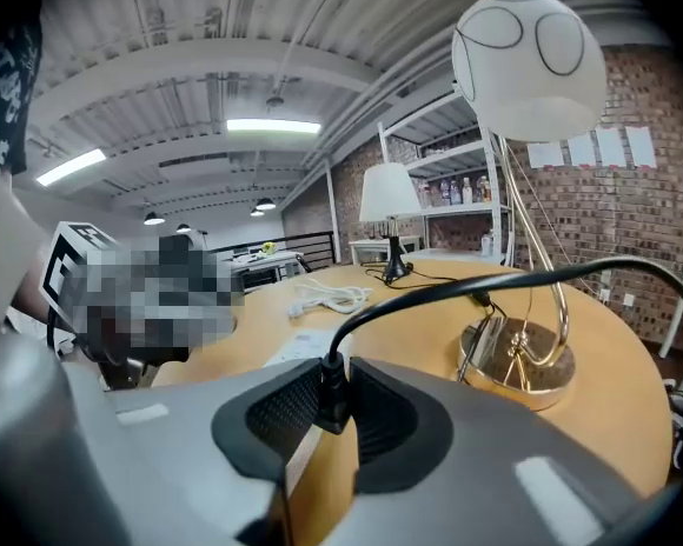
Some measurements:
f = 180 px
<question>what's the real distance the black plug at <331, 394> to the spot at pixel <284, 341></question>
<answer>20.5 cm</answer>
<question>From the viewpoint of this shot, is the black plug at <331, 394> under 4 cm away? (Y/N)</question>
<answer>N</answer>
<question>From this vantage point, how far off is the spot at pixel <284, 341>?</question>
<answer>27.8 cm</answer>
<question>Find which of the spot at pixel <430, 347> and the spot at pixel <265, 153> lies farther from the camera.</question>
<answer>The spot at pixel <265, 153></answer>
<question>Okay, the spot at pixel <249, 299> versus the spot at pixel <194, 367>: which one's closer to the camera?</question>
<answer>The spot at pixel <194, 367></answer>
